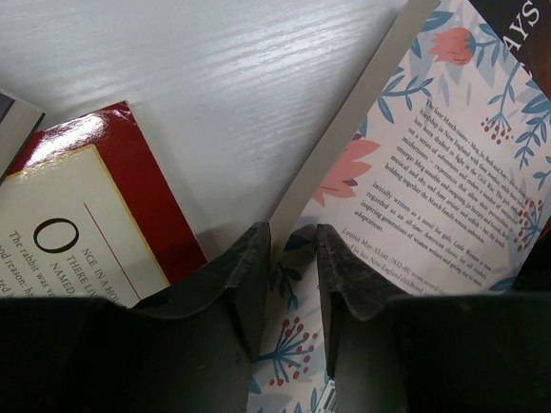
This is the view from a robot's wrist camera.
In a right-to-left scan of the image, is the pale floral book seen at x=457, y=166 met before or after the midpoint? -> before
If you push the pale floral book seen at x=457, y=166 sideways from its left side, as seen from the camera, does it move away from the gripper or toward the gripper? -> away from the gripper
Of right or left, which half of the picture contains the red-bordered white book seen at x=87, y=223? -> left
